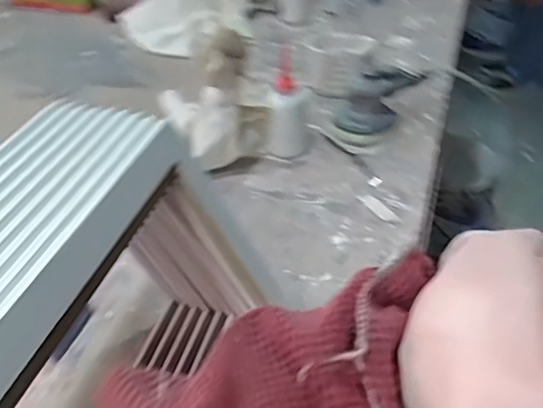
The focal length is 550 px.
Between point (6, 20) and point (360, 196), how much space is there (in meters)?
1.194

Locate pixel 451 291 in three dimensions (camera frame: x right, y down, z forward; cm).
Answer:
(6.4, 3.1, 19.2)

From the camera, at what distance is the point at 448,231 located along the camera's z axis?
1458 mm

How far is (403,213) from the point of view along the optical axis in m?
0.705

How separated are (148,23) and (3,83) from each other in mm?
334

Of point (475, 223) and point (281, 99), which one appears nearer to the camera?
point (281, 99)

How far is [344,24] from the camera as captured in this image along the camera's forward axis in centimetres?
114.2

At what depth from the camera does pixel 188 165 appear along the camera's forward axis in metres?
0.465

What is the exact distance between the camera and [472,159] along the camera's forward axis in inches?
69.22

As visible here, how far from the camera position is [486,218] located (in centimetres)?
153.6

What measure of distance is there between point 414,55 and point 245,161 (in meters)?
0.493

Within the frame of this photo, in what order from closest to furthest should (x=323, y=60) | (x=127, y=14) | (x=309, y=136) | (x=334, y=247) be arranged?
(x=334, y=247)
(x=309, y=136)
(x=323, y=60)
(x=127, y=14)

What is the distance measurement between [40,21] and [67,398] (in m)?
1.167

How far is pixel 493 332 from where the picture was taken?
0.176 m

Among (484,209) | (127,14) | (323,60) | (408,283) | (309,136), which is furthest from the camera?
(484,209)

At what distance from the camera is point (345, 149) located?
2.720 feet

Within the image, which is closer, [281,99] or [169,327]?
[169,327]

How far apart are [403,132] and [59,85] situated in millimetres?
689

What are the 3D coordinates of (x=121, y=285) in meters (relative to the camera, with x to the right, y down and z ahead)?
(-0.171, 0.093, 0.637)

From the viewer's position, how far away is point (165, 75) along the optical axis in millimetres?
1053

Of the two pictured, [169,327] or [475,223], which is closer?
[169,327]

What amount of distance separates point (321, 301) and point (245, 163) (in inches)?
11.63

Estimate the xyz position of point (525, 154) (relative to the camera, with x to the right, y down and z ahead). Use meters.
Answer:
(1.117, -0.217, 2.344)
